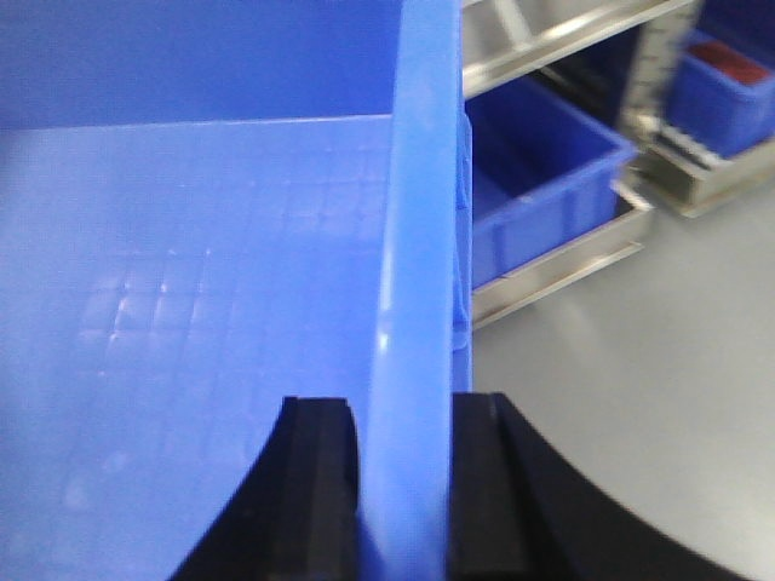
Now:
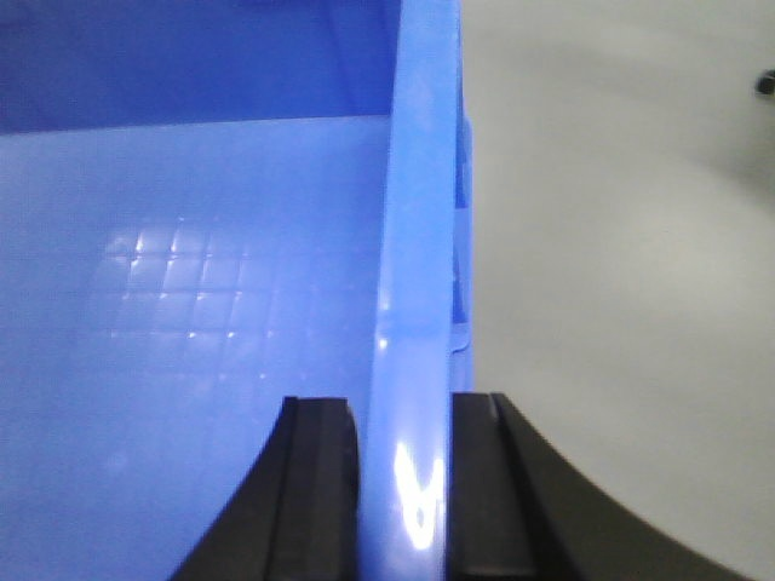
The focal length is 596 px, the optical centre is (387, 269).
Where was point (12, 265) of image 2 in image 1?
[13, 265]
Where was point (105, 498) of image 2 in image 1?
[107, 497]
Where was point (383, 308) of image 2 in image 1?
[384, 307]
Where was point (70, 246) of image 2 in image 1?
[71, 246]
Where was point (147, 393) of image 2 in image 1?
[148, 394]
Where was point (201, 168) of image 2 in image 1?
[202, 168]
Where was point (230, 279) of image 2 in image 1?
[231, 279]
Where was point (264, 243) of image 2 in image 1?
[265, 244]
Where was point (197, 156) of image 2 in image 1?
[198, 156]
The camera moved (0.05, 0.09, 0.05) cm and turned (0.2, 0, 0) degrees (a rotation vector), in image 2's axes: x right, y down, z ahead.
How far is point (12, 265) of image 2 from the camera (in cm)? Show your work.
Match in image 1: (13, 265)
Lens distortion: small
Corrected for the turn = (13, 265) rotated by (-0.2, 0, 0) degrees = (13, 267)
Parallax in y = 267 - 265 = 2 px, too small to triangulate
Depth by eye ≈ 32.3 cm
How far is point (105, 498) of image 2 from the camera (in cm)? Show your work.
Match in image 1: (107, 497)
Lens distortion: small
Corrected for the turn = (107, 497) rotated by (-0.2, 0, 0) degrees = (107, 499)
Parallax in x = 107 - 105 = 2 px, too small to triangulate
Depth by eye ≈ 27.3 cm
